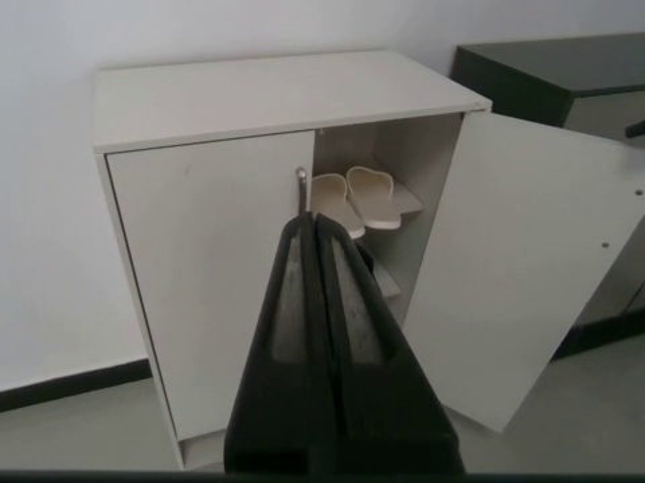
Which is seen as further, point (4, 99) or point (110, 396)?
point (110, 396)

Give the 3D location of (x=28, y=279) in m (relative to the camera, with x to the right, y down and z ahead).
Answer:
(-0.616, 0.080, 0.866)

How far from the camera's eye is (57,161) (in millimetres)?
753

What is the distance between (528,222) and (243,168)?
1.493 ft

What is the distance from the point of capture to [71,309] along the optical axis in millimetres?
951

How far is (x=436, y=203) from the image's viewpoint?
0.820 m

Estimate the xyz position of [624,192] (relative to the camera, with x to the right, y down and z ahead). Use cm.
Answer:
(40.6, -6.6, 63.9)

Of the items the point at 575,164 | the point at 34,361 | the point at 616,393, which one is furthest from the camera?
the point at 616,393

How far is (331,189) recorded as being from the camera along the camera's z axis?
815 mm

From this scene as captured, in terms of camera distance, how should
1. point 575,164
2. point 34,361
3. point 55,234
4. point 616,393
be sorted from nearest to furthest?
1. point 575,164
2. point 55,234
3. point 34,361
4. point 616,393

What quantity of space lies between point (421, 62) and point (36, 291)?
0.941 m

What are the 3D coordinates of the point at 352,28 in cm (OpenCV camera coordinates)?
(5.4, -39.5, 83.2)

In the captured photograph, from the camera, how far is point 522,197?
711 millimetres

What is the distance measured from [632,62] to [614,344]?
991mm

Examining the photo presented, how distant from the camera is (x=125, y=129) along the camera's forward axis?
506 mm

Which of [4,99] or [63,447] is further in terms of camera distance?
[63,447]

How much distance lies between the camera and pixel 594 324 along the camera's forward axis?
4.548 feet

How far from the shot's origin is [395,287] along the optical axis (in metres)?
1.004

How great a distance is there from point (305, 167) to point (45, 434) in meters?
0.971

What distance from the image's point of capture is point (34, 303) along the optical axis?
90.3 centimetres

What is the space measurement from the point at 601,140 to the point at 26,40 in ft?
2.765

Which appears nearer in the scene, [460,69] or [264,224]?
[264,224]

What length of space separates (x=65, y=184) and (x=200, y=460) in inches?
27.13
